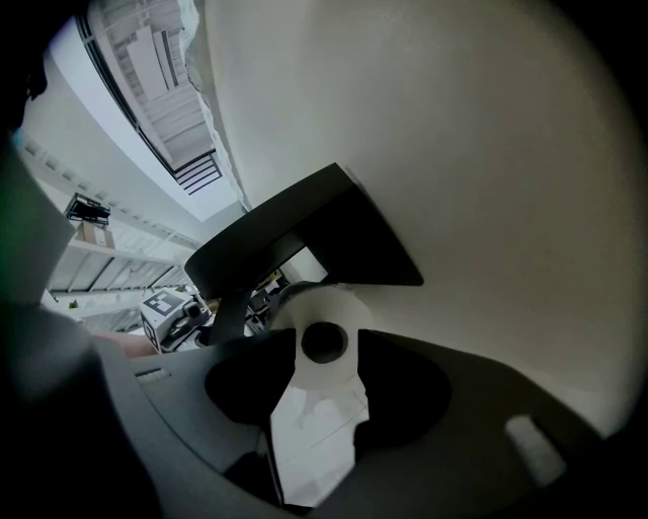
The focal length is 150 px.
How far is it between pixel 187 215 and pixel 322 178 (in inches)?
117.34

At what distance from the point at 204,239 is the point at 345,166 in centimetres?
379.7

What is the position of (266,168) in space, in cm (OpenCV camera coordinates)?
(-9.4, -14.2, 22.0)

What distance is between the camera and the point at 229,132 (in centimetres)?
27.5

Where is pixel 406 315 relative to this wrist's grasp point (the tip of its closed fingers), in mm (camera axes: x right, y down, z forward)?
(90, 8, 32)

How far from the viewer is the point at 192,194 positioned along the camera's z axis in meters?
2.306

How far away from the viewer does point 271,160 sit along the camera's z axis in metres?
0.185

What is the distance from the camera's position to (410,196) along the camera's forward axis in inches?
2.77

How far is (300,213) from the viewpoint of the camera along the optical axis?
0.084 meters

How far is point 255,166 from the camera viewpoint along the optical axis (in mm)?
264

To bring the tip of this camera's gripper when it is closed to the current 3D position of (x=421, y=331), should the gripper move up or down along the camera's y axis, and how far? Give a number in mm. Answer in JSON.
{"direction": "down", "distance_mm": 25}

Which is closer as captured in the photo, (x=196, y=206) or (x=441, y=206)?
(x=441, y=206)

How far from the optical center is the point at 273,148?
15.8 centimetres

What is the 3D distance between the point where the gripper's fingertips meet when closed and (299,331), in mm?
14

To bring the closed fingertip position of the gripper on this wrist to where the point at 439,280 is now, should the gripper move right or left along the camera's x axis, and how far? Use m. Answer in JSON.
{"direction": "right", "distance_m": 0.080}

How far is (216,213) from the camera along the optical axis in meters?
2.386

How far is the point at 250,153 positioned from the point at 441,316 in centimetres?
36.6

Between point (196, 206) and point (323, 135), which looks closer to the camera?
point (323, 135)

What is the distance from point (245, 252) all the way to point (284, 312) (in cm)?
5.1

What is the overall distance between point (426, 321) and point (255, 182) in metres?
0.429

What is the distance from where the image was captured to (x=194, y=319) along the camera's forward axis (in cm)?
17.5

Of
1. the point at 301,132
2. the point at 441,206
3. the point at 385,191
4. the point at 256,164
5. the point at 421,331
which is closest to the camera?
the point at 441,206

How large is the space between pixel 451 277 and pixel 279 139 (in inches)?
7.53

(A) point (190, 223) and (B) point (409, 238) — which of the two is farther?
(A) point (190, 223)

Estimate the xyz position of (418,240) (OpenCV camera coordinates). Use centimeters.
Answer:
(5.6, -0.9, 8.2)

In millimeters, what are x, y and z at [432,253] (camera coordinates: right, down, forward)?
(63, -1, 78)

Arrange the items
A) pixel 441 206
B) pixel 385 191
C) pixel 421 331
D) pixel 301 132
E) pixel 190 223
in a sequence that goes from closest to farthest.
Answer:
pixel 441 206 < pixel 385 191 < pixel 301 132 < pixel 421 331 < pixel 190 223
